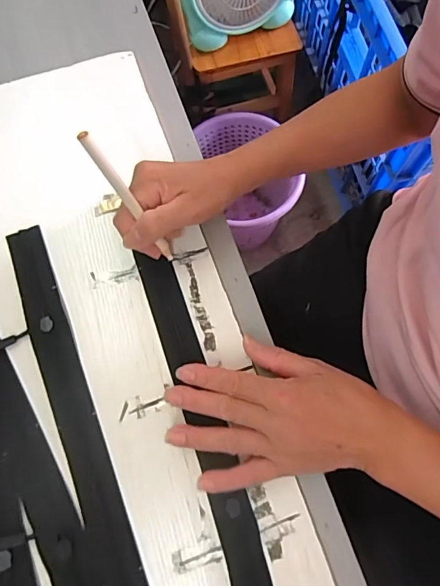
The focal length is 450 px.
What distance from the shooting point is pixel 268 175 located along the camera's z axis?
405mm

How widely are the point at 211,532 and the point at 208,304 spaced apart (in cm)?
17.3

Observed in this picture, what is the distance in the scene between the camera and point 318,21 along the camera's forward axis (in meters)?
0.93

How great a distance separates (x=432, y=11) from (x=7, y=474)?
45.9cm

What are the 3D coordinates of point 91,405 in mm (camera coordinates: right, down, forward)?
(-101, 88, 391)

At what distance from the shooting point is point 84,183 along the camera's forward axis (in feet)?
1.44

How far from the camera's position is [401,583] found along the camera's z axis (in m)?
0.48

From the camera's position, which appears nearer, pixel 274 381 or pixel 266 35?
pixel 274 381

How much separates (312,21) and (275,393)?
95.6 centimetres

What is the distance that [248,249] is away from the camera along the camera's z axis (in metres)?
1.17

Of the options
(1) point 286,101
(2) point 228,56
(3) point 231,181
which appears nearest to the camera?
(3) point 231,181

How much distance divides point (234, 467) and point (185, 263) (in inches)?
6.83

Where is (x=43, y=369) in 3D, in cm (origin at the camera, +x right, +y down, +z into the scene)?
(-14.2, 5.9, 39.7)

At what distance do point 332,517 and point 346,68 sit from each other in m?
0.82

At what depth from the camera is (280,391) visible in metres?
0.34

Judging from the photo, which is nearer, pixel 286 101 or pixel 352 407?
pixel 352 407

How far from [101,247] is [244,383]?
7.23 inches

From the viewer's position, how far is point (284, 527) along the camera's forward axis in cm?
36.4

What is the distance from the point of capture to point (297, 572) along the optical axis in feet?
1.17

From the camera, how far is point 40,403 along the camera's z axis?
0.39 m

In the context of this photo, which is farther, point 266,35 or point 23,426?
point 266,35

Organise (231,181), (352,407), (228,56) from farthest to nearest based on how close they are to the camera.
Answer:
1. (228,56)
2. (231,181)
3. (352,407)

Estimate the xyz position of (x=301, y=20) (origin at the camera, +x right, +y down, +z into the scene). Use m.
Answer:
(0.201, -0.672, 1.029)
